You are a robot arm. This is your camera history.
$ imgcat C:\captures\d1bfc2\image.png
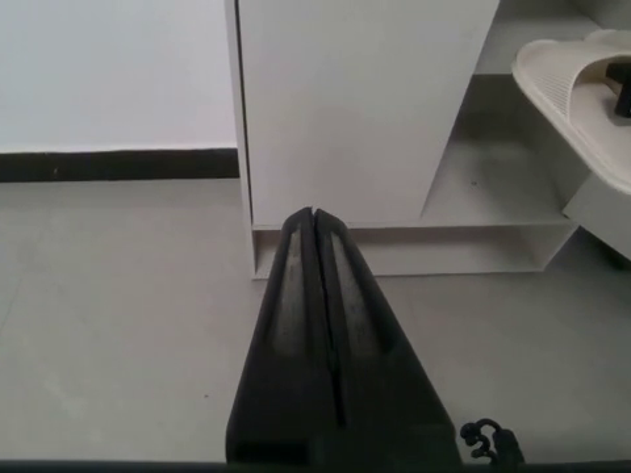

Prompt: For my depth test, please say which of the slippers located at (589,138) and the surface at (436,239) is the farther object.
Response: the surface at (436,239)

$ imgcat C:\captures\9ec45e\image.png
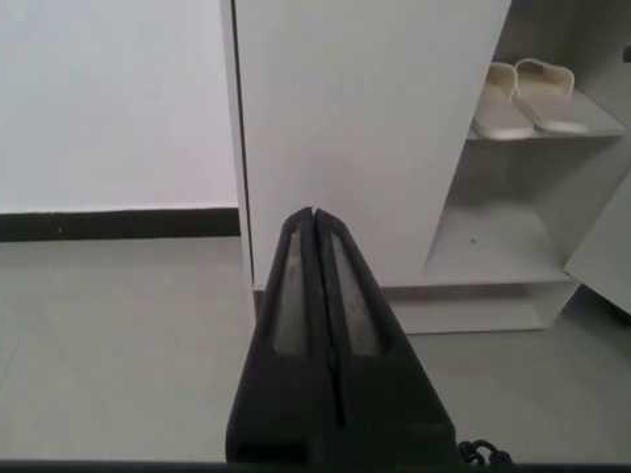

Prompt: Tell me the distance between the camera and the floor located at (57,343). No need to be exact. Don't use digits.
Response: seven hundred forty-one millimetres

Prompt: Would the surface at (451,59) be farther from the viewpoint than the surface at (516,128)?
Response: no

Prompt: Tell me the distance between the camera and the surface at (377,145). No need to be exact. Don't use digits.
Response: five hundred twenty-seven millimetres

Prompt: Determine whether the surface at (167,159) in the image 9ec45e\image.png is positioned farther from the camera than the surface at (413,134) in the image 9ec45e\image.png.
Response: yes

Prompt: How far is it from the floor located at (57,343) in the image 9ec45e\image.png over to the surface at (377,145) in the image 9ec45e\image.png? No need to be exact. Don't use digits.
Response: six hundred sixty-six millimetres

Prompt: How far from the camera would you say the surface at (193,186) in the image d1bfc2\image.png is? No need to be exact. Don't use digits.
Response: nine hundred eighteen millimetres

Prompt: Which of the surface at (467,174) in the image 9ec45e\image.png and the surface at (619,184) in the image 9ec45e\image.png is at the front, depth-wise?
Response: the surface at (619,184) in the image 9ec45e\image.png

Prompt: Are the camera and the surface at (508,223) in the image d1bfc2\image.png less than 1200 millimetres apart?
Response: yes

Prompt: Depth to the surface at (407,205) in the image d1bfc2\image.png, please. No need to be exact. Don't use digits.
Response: six hundred seventy-nine millimetres

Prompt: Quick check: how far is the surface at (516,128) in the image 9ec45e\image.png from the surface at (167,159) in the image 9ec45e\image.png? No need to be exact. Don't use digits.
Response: six hundred five millimetres

